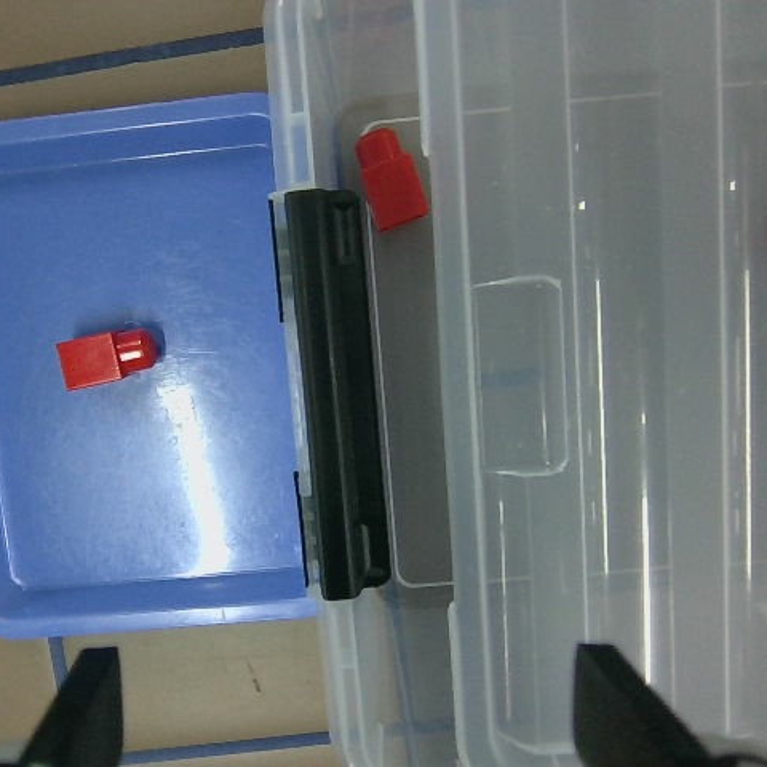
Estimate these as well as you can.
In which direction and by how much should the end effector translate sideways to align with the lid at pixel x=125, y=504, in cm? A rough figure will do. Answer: 13 cm to the left
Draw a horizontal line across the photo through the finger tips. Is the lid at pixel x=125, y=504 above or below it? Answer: above
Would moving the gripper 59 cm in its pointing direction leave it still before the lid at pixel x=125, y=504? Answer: no
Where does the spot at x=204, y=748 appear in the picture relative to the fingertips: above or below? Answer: below
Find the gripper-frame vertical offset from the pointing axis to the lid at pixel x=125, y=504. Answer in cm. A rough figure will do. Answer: 6 cm down
